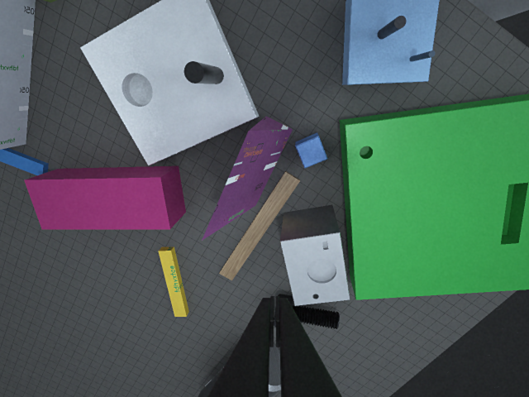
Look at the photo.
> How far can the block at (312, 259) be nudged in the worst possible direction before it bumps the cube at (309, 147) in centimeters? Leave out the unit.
5
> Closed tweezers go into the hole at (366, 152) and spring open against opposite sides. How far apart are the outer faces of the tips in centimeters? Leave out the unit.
1
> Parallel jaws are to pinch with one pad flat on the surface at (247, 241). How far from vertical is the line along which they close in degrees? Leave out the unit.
1
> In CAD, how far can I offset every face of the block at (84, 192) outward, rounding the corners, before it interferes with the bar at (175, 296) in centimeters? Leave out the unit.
4
